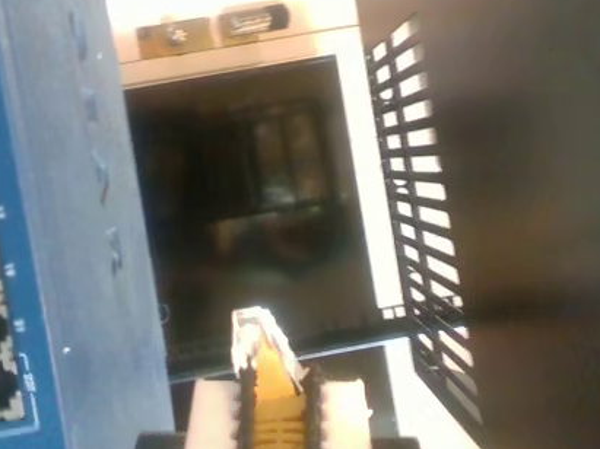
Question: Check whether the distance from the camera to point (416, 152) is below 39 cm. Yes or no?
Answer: no

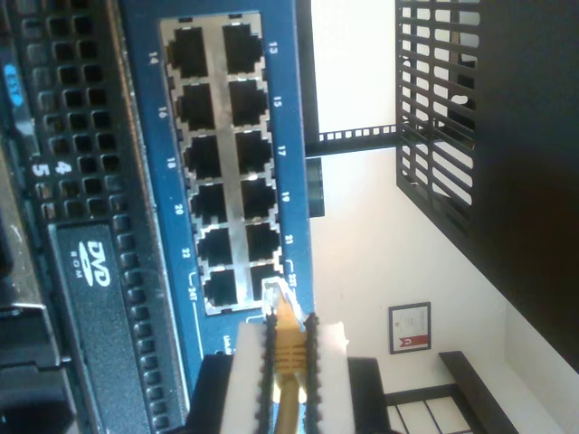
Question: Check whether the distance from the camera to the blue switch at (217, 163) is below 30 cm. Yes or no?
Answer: yes

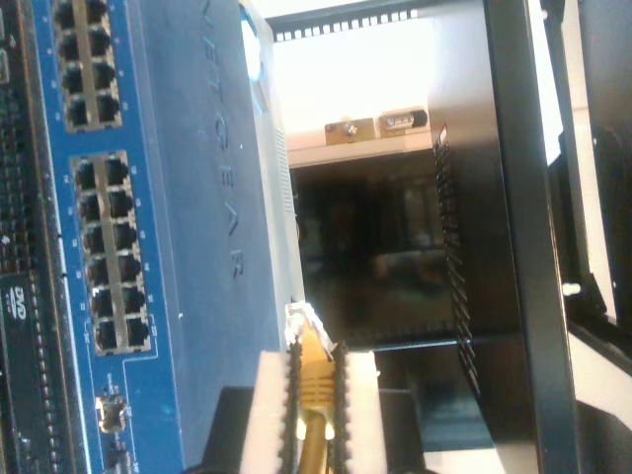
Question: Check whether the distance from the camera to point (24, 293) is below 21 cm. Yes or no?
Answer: no

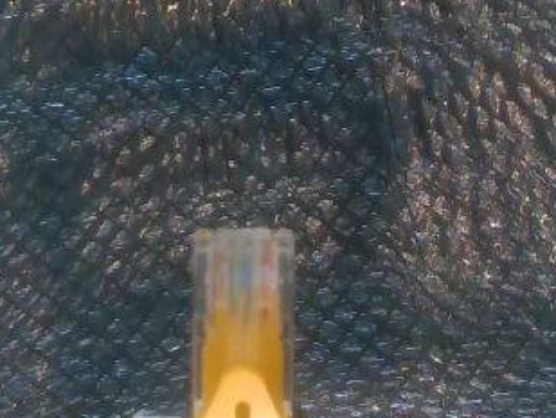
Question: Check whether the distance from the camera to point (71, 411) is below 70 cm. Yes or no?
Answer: yes

